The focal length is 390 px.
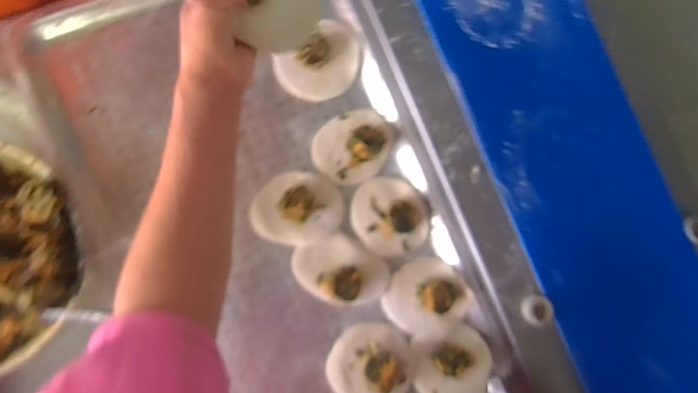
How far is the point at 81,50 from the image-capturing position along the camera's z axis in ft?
1.415

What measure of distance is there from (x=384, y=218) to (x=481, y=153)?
13.2 centimetres

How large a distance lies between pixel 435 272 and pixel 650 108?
134.5cm

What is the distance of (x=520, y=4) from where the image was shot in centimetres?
45.6

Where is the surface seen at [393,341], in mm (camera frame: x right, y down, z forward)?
(52, 168, 451)

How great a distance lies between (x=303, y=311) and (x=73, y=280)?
230 mm

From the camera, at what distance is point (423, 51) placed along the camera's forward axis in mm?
443

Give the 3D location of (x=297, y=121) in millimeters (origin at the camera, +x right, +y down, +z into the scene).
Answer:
(-62, -89, 462)

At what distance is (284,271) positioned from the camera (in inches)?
17.75

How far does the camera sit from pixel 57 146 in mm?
423

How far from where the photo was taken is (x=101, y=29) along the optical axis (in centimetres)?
43.5

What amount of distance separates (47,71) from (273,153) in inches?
10.07

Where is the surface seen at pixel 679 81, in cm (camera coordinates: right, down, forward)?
(103.8, -36.1, 122.1)

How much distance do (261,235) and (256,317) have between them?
0.313 ft

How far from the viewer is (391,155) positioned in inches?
18.33

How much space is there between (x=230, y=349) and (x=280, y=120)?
0.270 m

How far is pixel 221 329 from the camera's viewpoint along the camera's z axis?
440 mm

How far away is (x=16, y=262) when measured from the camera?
1.120 feet
